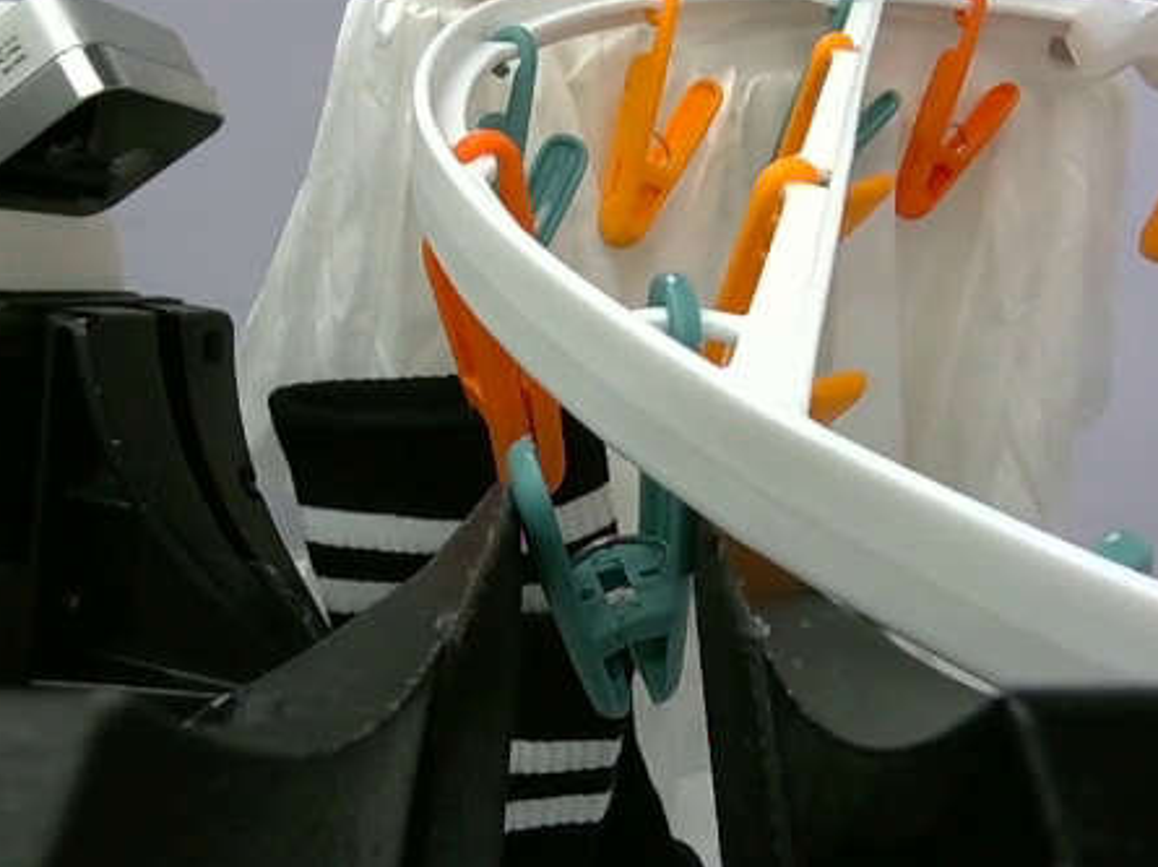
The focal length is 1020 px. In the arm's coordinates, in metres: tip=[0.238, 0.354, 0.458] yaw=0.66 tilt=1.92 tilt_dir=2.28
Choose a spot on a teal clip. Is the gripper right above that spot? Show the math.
Teal clip: at (615, 597)
Spot straight below the gripper: (607, 522)
Offset right in the picture: about 0.003 m
Offset up in the picture: about -0.006 m
Picture right, in the arm's axes = (cos(yaw), sin(yaw)) = (cos(0.66), sin(0.66)) = (0.790, 0.613)
Picture up, in the arm's axes = (-sin(yaw), cos(yaw)) = (-0.613, 0.790)
Move = offset right * picture right + offset up * picture up = 0.003 * (0.790, 0.613) + (-0.006) * (-0.613, 0.790) = (0.006, -0.003) m
Target = tip + move = (0.238, 0.354) + (0.006, -0.003) = (0.244, 0.351) m
Distance to move = sqrt(0.006^2 + (-0.003)^2) = 0.007 m
Lined up (within 0.02 m)? 0.007 < 0.02, so yes
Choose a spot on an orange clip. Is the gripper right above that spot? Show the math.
Orange clip: at (644, 157)
Spot straight below the gripper: (607, 522)
Offset right in the picture: about 0.010 m
Offset up in the picture: about 0.183 m
Picture right, in the arm's axes = (cos(yaw), sin(yaw)) = (cos(0.66), sin(0.66)) = (0.790, 0.613)
Picture up, in the arm's axes = (-sin(yaw), cos(yaw)) = (-0.613, 0.790)
Move = offset right * picture right + offset up * picture up = 0.010 * (0.790, 0.613) + 0.183 * (-0.613, 0.790) = (-0.104, 0.151) m
Target = tip + move = (0.238, 0.354) + (-0.104, 0.151) = (0.134, 0.505) m
Distance to move = sqrt((-0.104)^2 + 0.151^2) = 0.183 m
Lined up (within 0.02 m)? 0.183 >= 0.02, so no
